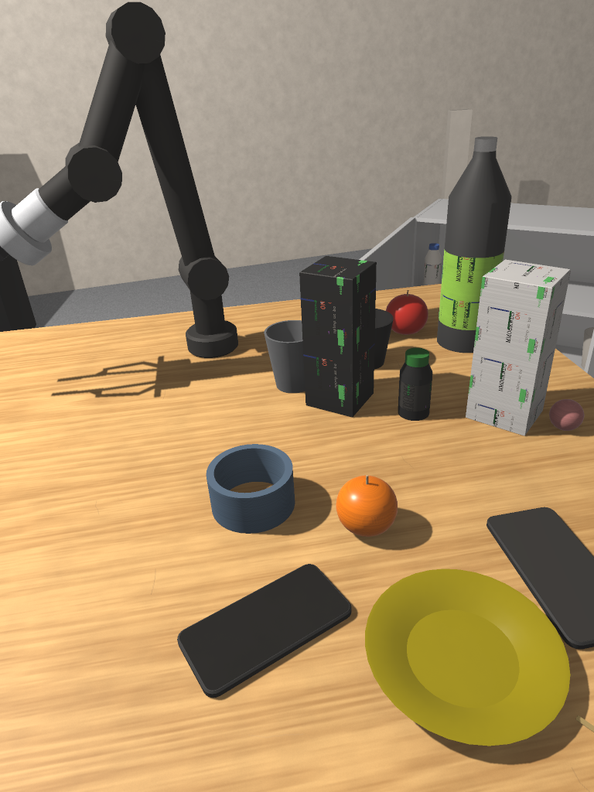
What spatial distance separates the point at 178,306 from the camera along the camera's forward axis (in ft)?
11.77

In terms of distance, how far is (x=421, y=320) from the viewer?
3.139 ft

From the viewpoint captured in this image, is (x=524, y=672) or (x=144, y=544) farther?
(x=144, y=544)

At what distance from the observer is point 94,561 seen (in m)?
0.58

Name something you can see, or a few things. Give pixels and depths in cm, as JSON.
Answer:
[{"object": "bottle", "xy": [415, 385], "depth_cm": 73.7}, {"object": "box", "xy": [339, 333], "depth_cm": 72.4}]

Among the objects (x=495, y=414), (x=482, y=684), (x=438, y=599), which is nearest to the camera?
(x=482, y=684)

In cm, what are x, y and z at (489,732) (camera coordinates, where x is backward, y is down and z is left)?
(-40.2, 23.4, -13.4)

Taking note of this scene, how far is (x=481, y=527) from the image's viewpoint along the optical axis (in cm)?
59.1

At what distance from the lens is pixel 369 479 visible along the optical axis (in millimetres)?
577

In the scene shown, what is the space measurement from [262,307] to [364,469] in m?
0.54

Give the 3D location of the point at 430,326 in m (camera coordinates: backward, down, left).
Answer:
(-1.018, -0.123, -0.235)

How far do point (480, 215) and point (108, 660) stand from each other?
0.71 meters

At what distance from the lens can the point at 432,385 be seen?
2.758 feet

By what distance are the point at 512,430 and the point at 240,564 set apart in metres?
0.39

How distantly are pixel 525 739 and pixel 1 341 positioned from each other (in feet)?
3.32

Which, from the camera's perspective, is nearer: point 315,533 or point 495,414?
point 315,533

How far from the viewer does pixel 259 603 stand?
513mm

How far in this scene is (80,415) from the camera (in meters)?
0.82
